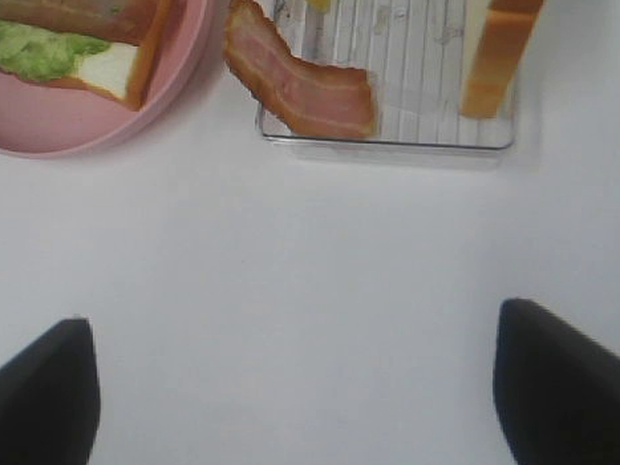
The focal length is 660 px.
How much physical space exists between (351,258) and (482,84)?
0.386ft

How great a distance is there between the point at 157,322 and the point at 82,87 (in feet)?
0.519

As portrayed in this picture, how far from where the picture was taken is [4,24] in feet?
1.388

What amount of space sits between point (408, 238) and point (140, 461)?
193mm

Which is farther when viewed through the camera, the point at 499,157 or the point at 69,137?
the point at 69,137

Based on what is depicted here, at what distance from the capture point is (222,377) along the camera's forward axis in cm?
37.6

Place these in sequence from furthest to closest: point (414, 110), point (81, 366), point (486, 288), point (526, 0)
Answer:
1. point (414, 110)
2. point (486, 288)
3. point (526, 0)
4. point (81, 366)

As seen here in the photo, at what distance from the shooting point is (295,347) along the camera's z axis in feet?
1.220

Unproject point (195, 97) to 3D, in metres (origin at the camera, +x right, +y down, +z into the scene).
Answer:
(-0.073, -0.086, 0.418)

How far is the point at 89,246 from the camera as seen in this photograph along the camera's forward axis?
16.09 inches

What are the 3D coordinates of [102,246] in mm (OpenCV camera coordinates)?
(-128, 9, 407)

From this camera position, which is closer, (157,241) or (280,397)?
(280,397)

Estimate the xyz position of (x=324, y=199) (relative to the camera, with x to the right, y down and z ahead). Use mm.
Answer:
(9, -19, 387)

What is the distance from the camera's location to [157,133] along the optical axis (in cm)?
41.7

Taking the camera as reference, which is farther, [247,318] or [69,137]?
[69,137]

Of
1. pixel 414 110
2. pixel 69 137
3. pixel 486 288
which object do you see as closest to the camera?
pixel 486 288

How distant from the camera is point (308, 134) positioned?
37.3 cm

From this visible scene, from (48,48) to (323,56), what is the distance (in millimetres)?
176

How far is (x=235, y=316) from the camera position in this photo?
382 millimetres

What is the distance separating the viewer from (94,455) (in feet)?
1.254

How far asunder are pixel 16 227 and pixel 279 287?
0.584 feet

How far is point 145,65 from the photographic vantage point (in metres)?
0.411

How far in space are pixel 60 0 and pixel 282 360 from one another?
10.51 inches
